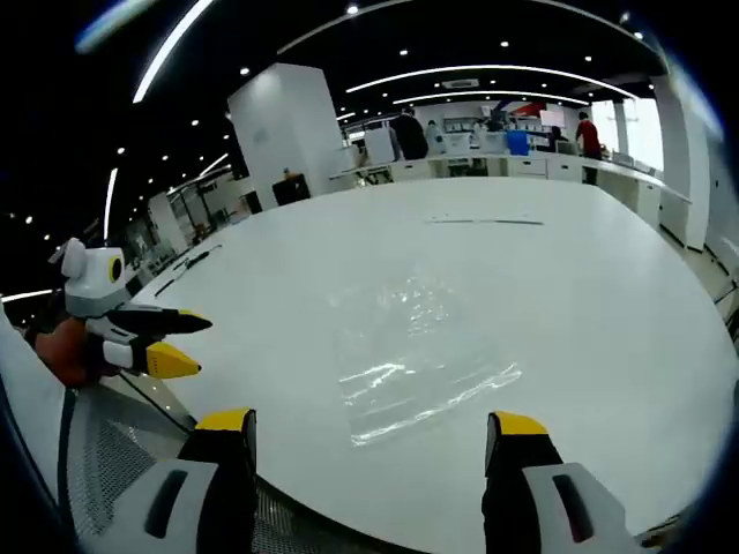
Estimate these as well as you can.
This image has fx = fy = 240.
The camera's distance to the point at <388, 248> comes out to forty-nine centimetres.
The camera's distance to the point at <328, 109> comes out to two hundred forty-five centimetres.
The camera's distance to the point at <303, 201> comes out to one hundred thirty-four centimetres.
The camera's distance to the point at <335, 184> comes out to two hundred sixty-four centimetres.
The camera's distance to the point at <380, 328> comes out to thirty centimetres.
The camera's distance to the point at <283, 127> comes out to two hundred thirteen centimetres.
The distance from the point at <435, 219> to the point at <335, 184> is two hundred forty-two centimetres.
